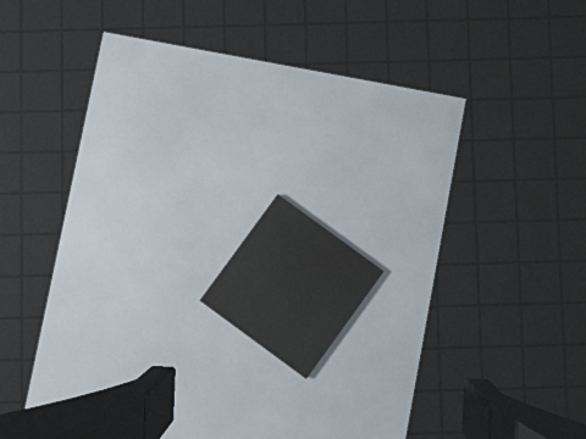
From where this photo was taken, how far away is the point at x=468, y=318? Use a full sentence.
Along the camera's viewing axis, the point at x=468, y=318 is 30.7 cm out.

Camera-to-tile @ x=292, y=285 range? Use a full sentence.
In camera coordinates, the tile @ x=292, y=285 has a depth of 31.5 cm.

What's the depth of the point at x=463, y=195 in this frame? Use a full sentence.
The z-distance from the camera to the point at x=463, y=195 is 31.1 cm.

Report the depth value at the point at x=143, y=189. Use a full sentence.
From the look of it, the point at x=143, y=189 is 33.2 cm from the camera.

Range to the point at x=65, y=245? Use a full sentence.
The estimated depth of the point at x=65, y=245 from the camera is 33.5 cm.

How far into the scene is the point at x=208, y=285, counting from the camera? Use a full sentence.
The camera depth at the point at x=208, y=285 is 32.5 cm.

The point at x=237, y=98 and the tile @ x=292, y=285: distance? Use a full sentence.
The distance of the point at x=237, y=98 from the tile @ x=292, y=285 is about 15.2 cm.

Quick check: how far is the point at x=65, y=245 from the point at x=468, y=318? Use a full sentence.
Measured in 3D, the distance from the point at x=65, y=245 to the point at x=468, y=318 is 31.5 cm.

